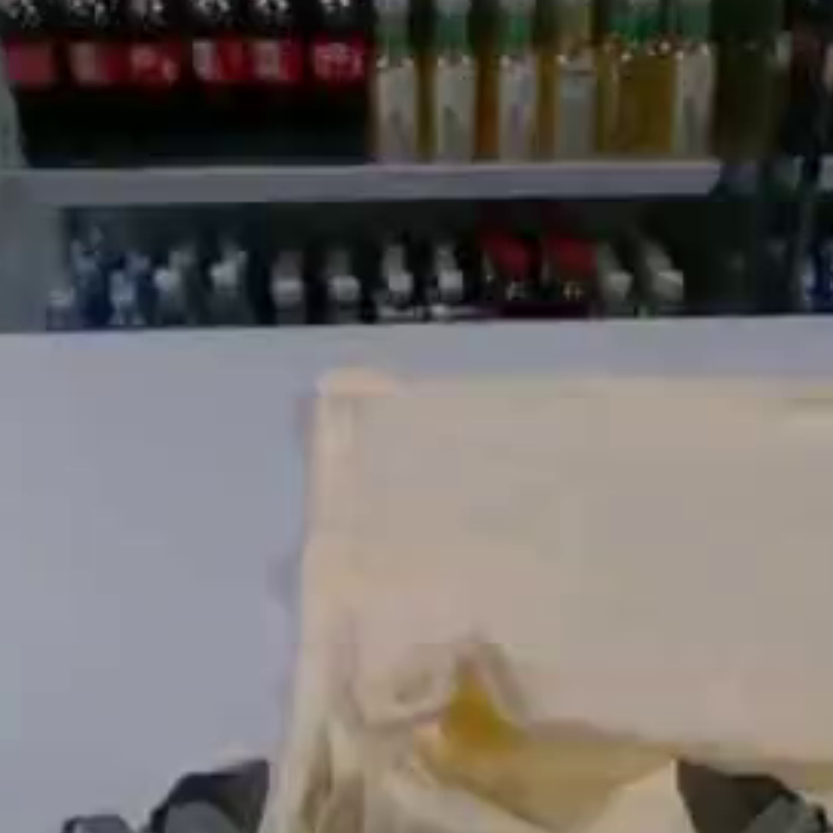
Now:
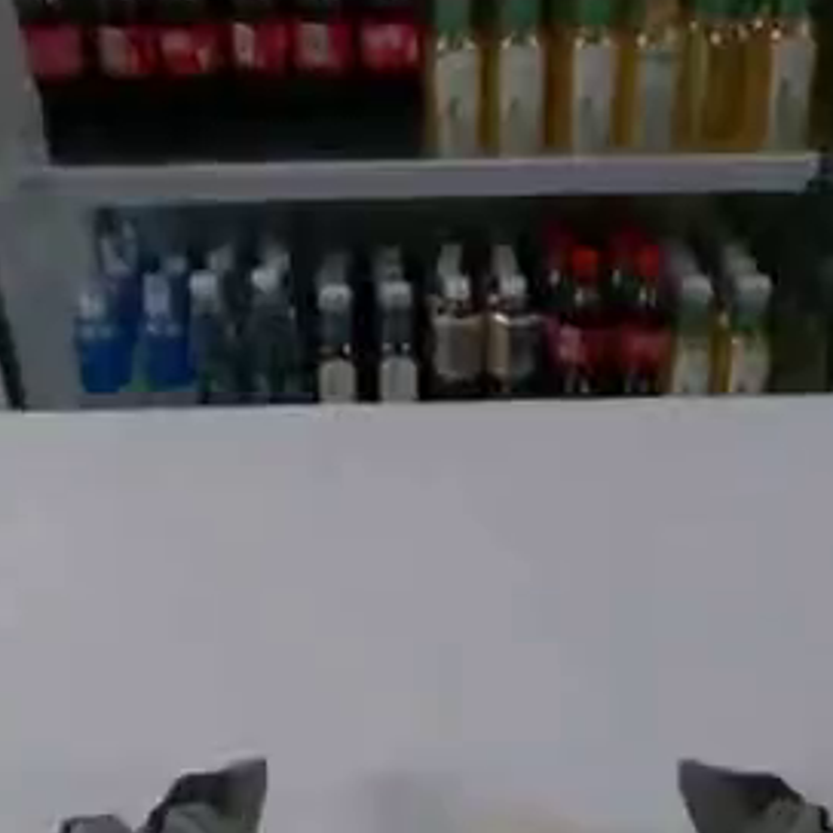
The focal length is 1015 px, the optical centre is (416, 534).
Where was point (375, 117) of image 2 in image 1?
[324, 127]
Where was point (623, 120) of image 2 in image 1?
[547, 131]
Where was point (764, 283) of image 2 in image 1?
[676, 278]
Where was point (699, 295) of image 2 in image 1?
[620, 288]
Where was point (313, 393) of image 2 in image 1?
hidden
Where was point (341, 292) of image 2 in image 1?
[294, 286]
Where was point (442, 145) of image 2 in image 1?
[385, 152]
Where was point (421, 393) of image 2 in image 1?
hidden
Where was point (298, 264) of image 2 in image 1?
[255, 261]
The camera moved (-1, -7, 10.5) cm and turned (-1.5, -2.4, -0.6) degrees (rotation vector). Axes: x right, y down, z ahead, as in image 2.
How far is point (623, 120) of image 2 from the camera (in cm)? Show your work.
Match in image 1: (547, 131)
Lens distortion: small
Corrected for the turn = (547, 131) rotated by (1.5, 2.4, 0.6) degrees = (597, 99)
Shift in x = 597 - 623 = -26 px
Pixels from centre = 597 - 416 = 181 px
Depth = (focal length * move right - pixels from centre * move ahead) / shift = (1015 * (-1) - 181 * 10.5) / (-26) = (-1015 - 1900.5) / (-26) = -2915.5 / (-26) = 112.1 cm
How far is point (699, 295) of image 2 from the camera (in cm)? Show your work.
Match in image 1: (620, 288)
Lens distortion: small
Corrected for the turn = (620, 288) rotated by (1.5, 2.4, 0.6) degrees = (669, 260)
Shift in y = 260 - 295 = -35 px
Pixels from centre = 260 - 534 = -274 px
Depth = (focal length * move down - pixels from centre * move ahead) / shift = (1015 * (-7) - (-274) * 10.5) / (-35) = (-7105 - (-2877)) / (-35) = -4228 / (-35) = 120.8 cm
